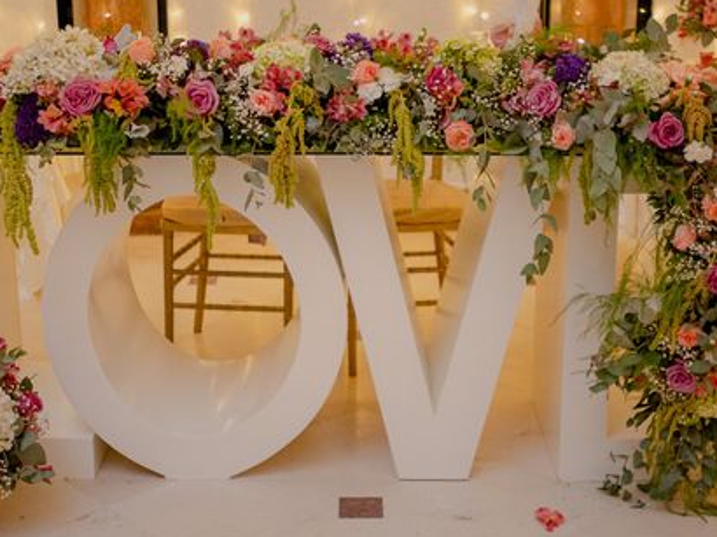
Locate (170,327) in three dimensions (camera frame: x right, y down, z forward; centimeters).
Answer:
(-65, 20, 429)

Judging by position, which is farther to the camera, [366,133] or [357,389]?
[357,389]

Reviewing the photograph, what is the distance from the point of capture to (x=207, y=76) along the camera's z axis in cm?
301

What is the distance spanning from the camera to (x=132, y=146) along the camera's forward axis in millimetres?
3017

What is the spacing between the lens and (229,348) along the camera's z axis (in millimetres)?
4373

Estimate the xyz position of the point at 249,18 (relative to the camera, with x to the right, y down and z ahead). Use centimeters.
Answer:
(-52, -119, 593)

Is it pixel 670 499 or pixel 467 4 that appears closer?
pixel 670 499

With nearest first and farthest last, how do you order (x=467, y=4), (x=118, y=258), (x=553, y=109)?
1. (x=553, y=109)
2. (x=118, y=258)
3. (x=467, y=4)

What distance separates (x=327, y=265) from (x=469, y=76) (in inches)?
23.7

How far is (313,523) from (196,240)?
1629mm

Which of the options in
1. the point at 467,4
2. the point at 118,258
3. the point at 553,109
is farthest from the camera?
the point at 467,4

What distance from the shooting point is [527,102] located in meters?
2.94

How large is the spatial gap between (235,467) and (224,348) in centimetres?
102

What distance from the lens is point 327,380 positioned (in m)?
3.28

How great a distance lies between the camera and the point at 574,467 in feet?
11.1

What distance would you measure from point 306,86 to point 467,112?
394 millimetres

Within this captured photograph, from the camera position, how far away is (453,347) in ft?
10.9

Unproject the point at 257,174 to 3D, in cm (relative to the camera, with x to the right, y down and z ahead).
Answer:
(-24, -23, 298)

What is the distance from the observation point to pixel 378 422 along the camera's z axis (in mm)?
3773

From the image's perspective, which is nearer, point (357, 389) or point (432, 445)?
point (432, 445)

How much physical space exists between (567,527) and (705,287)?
70 cm

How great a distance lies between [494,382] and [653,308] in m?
0.52

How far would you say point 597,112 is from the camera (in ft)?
9.57
